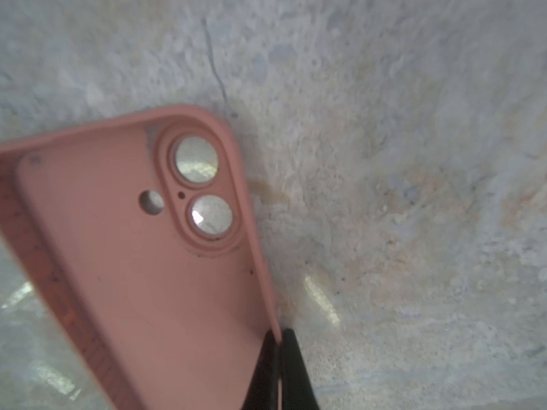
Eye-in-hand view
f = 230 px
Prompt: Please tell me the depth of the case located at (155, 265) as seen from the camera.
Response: Around 8.2 centimetres.

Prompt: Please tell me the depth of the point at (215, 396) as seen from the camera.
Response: Around 10.4 centimetres.

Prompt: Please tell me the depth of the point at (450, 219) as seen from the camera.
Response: Around 8.1 centimetres.

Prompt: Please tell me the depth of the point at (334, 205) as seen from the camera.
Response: Around 7.9 centimetres.

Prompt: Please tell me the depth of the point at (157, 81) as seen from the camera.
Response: Around 6.7 centimetres.

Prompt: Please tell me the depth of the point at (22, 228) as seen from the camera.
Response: Around 7.4 centimetres.

